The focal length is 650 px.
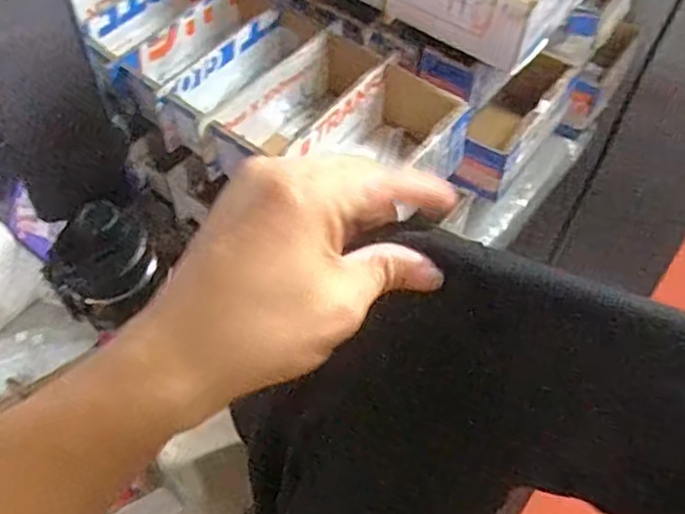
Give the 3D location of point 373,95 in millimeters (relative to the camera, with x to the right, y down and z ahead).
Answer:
(28, -148, 598)

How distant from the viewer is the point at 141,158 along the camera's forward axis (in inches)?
25.80

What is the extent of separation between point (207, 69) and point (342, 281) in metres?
0.420

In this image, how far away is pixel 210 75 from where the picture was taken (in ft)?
2.003

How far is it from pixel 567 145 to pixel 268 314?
70.5cm

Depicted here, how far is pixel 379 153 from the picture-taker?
614mm

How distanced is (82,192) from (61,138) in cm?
7.2

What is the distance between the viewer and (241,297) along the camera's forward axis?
0.229 metres

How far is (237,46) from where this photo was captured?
620mm

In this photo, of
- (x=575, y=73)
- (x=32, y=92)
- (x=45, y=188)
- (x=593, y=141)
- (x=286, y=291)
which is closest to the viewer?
(x=286, y=291)

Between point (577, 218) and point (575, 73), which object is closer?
point (575, 73)

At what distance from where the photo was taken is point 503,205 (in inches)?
30.48

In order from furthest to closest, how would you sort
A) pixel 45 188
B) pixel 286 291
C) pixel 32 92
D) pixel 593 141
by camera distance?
1. pixel 593 141
2. pixel 45 188
3. pixel 32 92
4. pixel 286 291

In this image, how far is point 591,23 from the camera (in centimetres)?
74.2

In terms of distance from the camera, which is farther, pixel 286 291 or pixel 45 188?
pixel 45 188

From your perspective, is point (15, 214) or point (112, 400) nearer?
point (112, 400)

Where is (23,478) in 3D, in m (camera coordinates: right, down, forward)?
(-0.118, 0.082, 0.236)

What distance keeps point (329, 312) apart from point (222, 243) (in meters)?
0.047

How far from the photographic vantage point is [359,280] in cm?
25.5

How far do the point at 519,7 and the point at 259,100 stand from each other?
23.2 centimetres

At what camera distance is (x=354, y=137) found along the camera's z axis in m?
0.614

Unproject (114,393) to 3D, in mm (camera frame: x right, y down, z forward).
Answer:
(-83, 50, 235)

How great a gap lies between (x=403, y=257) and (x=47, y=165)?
434 mm
